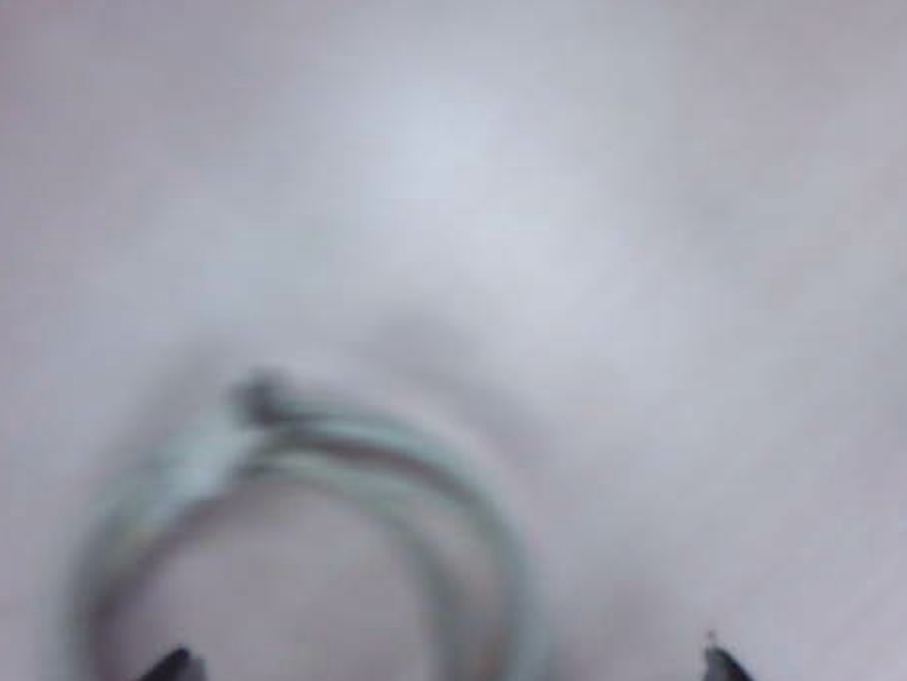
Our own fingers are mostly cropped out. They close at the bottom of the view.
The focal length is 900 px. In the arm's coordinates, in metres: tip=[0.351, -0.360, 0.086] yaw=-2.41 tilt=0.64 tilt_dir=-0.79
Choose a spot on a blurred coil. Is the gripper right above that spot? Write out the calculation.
Blurred coil: at (312, 588)
Where the gripper would land: (485, 590)
Gap right in the picture ≈ -0.028 m
Gap up in the picture ≈ -0.001 m
Picture right, in the arm's axes = (cos(yaw), sin(yaw)) = (cos(-2.41), sin(-2.41)) = (-0.744, -0.668)
Picture up, in the arm's axes = (-sin(yaw), cos(yaw)) = (0.668, -0.744)
Move = gap right * picture right + gap up * picture up = -0.028 * (-0.744, -0.668) + (-0.001) * (0.668, -0.744) = (0.020, 0.019) m
Goal = tip + move = (0.351, -0.360) + (0.020, 0.019) = (0.371, -0.341) m
Length of the move = sqrt(0.020^2 + 0.019^2) = 0.028 m
Lined up (within 0.02 m)? 0.028 >= 0.02, so no
